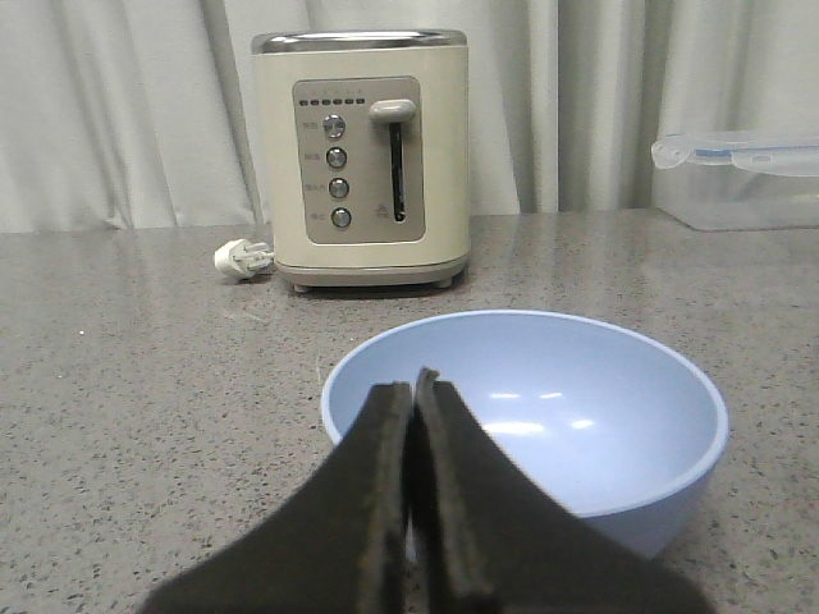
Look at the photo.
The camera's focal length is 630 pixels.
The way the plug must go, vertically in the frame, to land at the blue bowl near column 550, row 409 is down.
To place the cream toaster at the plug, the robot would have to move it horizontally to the left in the image.
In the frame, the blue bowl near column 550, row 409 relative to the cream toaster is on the right.
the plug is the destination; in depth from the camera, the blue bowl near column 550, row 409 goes farther
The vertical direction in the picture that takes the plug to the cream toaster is up.
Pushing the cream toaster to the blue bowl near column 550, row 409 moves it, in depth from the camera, closer
